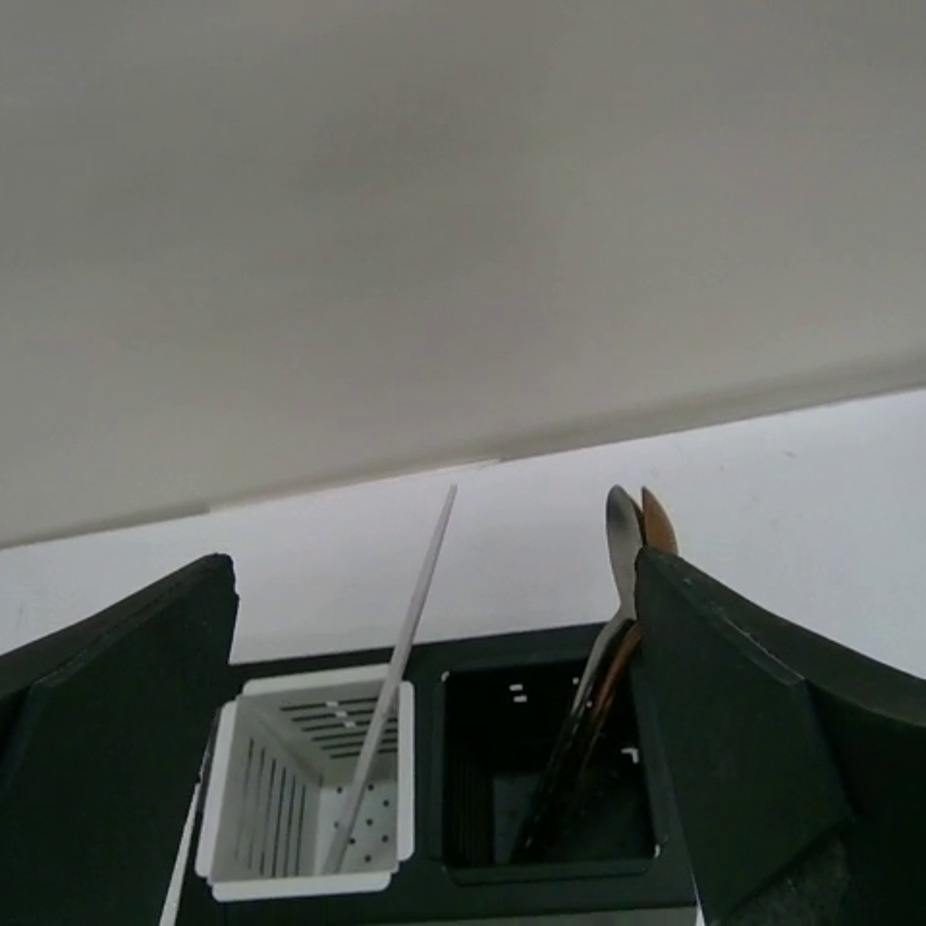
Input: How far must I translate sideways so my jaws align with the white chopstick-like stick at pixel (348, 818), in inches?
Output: Roughly 1.7 inches to the left.
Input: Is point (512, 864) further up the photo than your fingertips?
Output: No.
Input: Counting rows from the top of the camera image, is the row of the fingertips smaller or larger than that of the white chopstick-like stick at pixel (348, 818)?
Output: The row number is smaller for the fingertips.
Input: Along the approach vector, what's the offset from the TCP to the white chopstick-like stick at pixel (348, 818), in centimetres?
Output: 1.5 centimetres or so.
